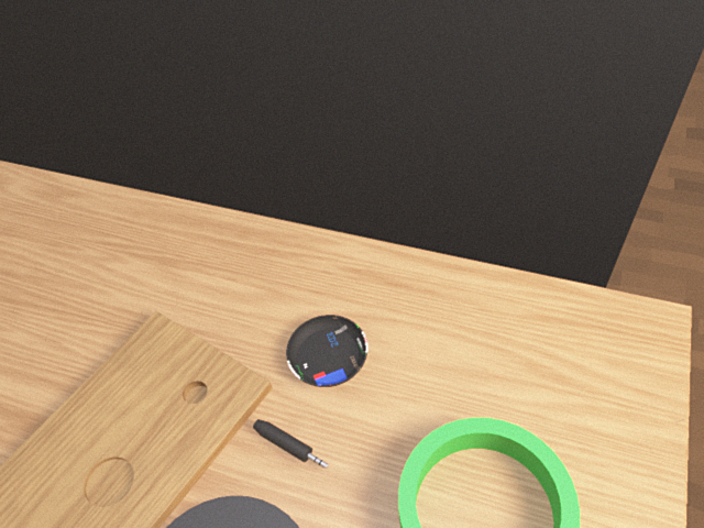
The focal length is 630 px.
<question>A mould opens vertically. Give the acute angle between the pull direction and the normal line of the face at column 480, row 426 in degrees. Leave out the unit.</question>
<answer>0</answer>
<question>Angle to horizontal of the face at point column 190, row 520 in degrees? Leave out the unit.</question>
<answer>0</answer>
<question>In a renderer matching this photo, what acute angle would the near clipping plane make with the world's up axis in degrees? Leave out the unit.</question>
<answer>52</answer>
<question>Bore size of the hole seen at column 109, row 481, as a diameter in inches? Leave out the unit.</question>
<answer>1</answer>
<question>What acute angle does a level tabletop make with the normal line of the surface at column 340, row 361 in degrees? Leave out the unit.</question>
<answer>90</answer>
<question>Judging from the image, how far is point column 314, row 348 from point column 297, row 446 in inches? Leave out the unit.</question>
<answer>3</answer>
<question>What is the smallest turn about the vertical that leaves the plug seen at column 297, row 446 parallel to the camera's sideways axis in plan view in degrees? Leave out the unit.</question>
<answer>32</answer>
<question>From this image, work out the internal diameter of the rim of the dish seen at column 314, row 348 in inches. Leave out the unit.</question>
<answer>2</answer>
